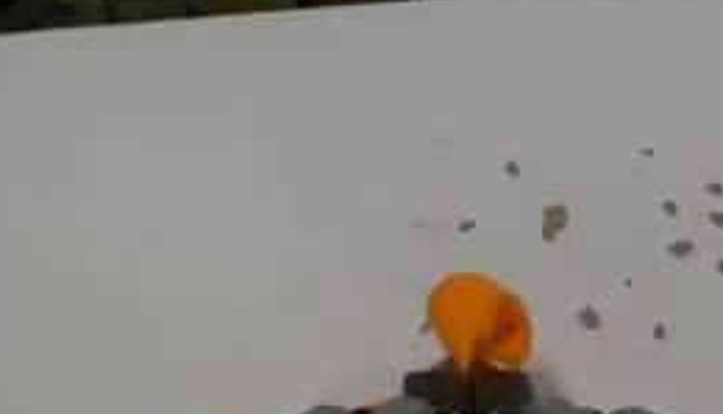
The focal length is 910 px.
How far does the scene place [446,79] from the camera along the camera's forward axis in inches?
14.63

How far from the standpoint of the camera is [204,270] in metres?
0.317

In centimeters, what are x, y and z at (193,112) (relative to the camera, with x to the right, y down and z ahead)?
(-7.0, -4.0, 38.9)

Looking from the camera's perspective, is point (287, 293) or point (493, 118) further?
point (493, 118)

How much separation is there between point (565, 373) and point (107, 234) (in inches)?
6.96

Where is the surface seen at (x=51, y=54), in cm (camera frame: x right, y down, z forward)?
(-15.0, -7.5, 44.9)

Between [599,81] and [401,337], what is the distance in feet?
0.460

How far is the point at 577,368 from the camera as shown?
10.11 inches

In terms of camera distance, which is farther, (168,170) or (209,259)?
(168,170)

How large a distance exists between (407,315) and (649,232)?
8.3 cm

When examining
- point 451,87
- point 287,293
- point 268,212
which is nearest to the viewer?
point 287,293

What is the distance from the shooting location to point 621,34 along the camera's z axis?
372 millimetres

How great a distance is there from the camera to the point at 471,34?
39.3 centimetres

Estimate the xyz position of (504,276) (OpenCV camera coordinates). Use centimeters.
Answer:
(4.6, 2.2, 28.8)

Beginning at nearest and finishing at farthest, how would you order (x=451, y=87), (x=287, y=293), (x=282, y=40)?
(x=287, y=293)
(x=451, y=87)
(x=282, y=40)

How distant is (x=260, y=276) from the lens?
0.310 metres

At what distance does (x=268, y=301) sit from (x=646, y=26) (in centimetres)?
19.7

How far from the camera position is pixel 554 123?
337 mm

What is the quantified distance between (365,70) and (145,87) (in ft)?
0.328

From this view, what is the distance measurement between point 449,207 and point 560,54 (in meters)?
0.098

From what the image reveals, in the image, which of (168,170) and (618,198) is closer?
(618,198)

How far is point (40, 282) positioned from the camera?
0.329 metres

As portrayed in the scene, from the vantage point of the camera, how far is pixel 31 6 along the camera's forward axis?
1711mm
